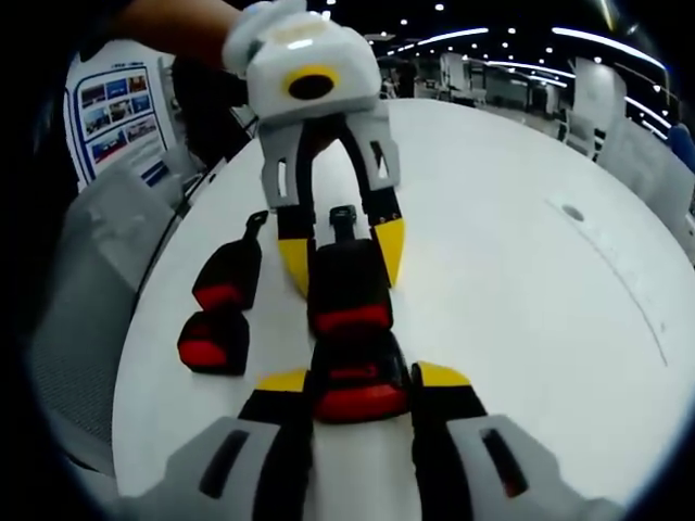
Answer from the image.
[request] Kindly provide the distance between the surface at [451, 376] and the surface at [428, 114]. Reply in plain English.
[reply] About 0.886 metres.
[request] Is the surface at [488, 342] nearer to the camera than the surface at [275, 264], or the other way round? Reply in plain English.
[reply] The surface at [488, 342] is the nearer one.
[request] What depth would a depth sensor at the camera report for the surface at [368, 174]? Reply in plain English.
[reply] 0.140 metres.
